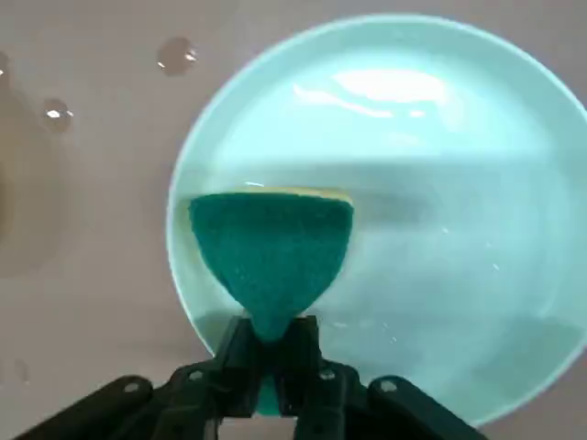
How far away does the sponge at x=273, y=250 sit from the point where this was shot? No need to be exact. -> About 13 cm.
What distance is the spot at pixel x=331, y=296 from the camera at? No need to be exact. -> About 17 cm.
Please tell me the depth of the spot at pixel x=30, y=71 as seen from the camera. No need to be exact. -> About 18 cm.
